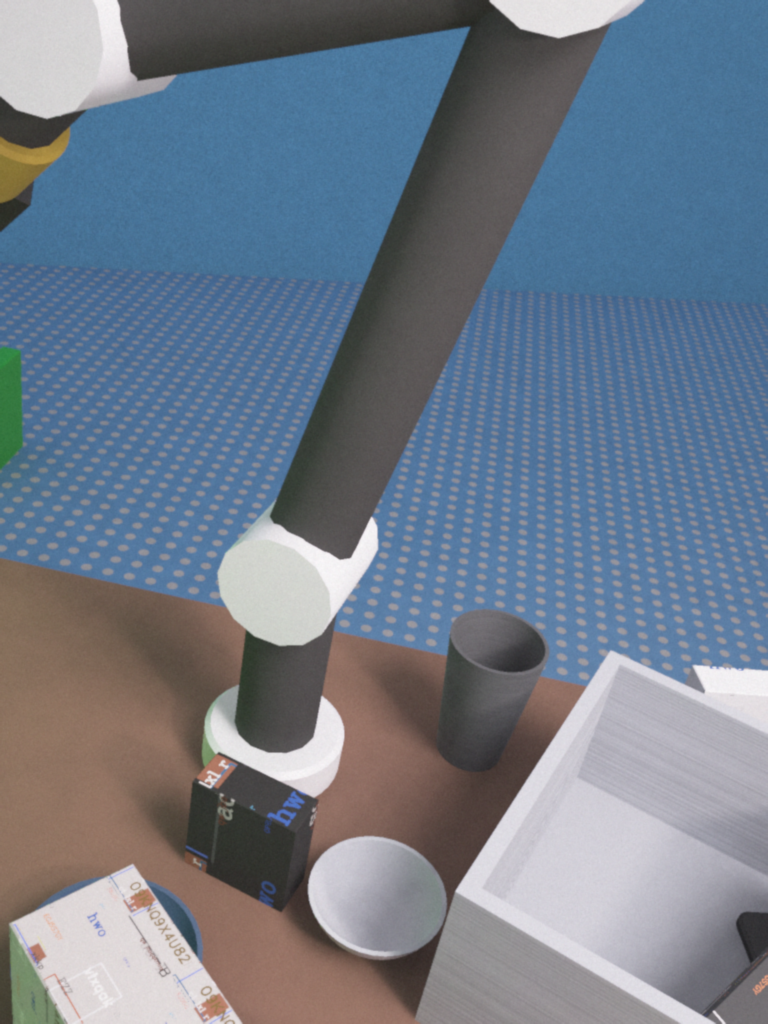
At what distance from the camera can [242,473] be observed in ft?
9.248

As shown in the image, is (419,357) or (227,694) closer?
(419,357)

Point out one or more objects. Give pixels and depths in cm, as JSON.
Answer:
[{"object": "cup", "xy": [483, 691], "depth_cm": 74.4}, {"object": "box", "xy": [249, 830], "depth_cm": 64.2}]

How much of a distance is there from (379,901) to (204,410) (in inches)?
99.33

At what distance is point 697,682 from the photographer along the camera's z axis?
2.614 ft

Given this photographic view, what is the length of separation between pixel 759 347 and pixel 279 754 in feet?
13.419

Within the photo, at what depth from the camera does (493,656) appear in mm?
809

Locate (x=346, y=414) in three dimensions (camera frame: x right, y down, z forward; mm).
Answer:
(-21, -55, 584)

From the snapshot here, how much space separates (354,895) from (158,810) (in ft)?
0.488

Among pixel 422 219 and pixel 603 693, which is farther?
pixel 603 693

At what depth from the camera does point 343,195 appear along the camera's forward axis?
3.999 meters

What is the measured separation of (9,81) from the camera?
50.5 centimetres

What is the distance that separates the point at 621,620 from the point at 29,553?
1.414 m

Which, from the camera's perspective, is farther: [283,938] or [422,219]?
[283,938]

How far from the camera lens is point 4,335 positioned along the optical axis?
10.752 ft

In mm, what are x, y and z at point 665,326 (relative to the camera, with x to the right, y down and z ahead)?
(1194, -787, 4393)

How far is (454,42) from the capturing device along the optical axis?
3799mm

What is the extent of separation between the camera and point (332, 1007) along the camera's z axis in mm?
617
